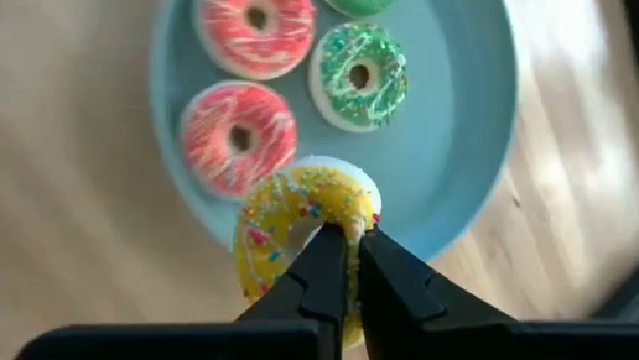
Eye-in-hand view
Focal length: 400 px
What's the distance to the sage-green plate @ column 469, row 131 from the camera position? A rough figure will do.
=> 22 centimeters
Taking 24 centimeters as the threshold, is the yellow sprinkled mini donut @ column 281, row 224 beyond it from the camera? (Y/N)
=> N
How far is pixel column 265, row 15 from where the picture was taken? A rough figure will do.
=> 17 centimeters
Looking at this photo, what's the depth of pixel column 344, row 119? A rough figure will do.
=> 19 centimeters
Distance of pixel column 518, row 204 relative to pixel column 344, row 119? A rough figure will do.
=> 15 centimeters
The sage-green plate @ column 469, row 131 to the yellow sprinkled mini donut @ column 281, row 224, how far? A rough figure will do.
=> 15 centimeters
